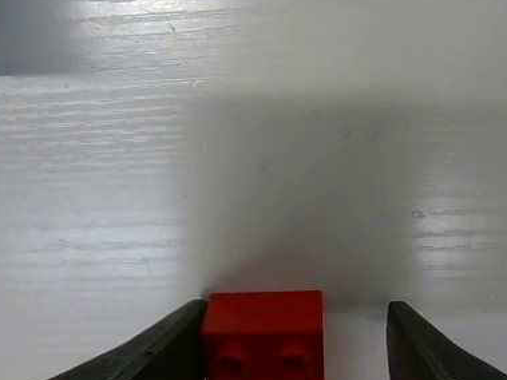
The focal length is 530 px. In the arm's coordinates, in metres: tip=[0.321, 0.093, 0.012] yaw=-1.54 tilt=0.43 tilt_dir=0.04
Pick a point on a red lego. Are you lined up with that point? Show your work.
Red lego: at (261, 339)
Spot straight below the gripper: (296, 312)
Error right in the picture ≈ -0.008 m
Error up in the picture ≈ 0.004 m
Picture right, in the arm's axes = (cos(yaw), sin(yaw)) = (cos(-1.54), sin(-1.54)) = (0.031, -1.000)
Picture up, in the arm's axes = (-sin(yaw), cos(yaw)) = (1.000, 0.031)
Move = error right × picture right + error up × picture up = -0.008 × (0.031, -1.000) + 0.004 × (1.000, 0.031) = (0.004, 0.008) m
Goal = tip + move = (0.321, 0.093) + (0.004, 0.008) = (0.325, 0.101) m
Length of the move = √(0.004² + 0.008²) = 0.009 m
Lined up (within 0.02 m)? 0.009 < 0.02, so yes
